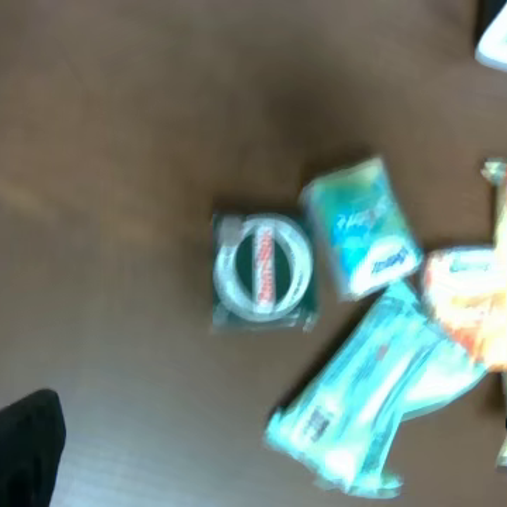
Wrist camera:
(1) If the camera swivels sideways, in which direction, right or left, does the snack bag seen at x=351, y=203 get centred before it is lost?
Solution: right
(2) If the image is split into two equal columns numbered 0 and 1 from the right, which holds the snack bag seen at x=351, y=203, column 1 or column 0?
Solution: column 0
